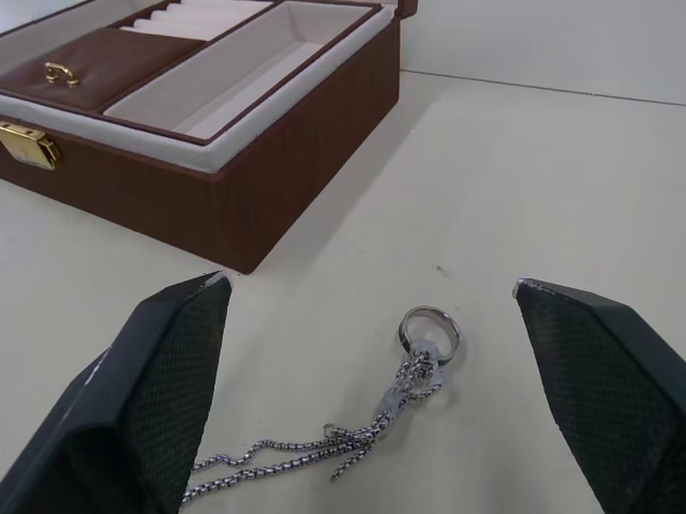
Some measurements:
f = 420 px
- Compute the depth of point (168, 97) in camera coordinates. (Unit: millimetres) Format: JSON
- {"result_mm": 193}
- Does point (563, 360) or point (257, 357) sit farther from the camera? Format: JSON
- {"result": "point (257, 357)"}
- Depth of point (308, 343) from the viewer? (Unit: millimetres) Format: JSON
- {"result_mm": 152}
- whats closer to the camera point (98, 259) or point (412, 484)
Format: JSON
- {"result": "point (412, 484)"}
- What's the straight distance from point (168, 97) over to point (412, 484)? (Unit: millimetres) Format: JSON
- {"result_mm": 187}
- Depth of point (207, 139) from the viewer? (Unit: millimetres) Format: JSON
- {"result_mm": 146}
